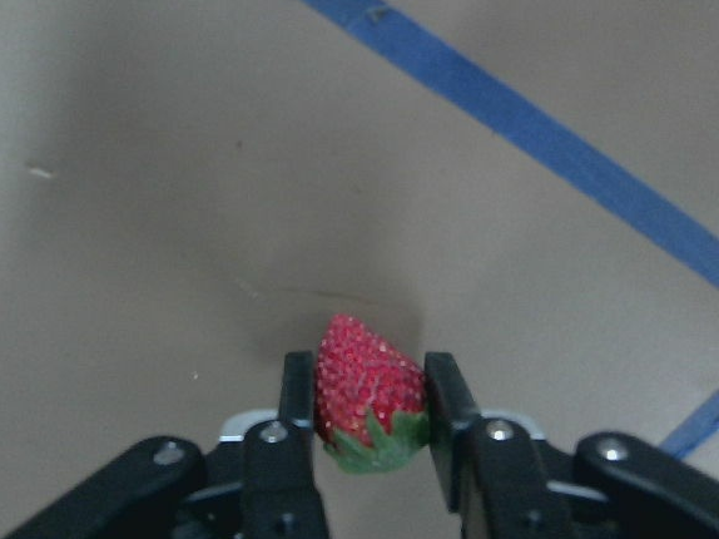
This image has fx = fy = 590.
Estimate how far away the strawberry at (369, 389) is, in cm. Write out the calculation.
Real span ≈ 3.6 cm
Edges: (366, 326), (375, 471)
Span in the image = √((375 − 366)² + (471 − 326)²) = 145 px
Depth = focal length × real span / span in the image = 590 × 3.6 / 145 = 14.6 cm
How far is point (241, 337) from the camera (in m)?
0.159
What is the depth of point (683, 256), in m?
0.148
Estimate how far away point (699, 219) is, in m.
0.144
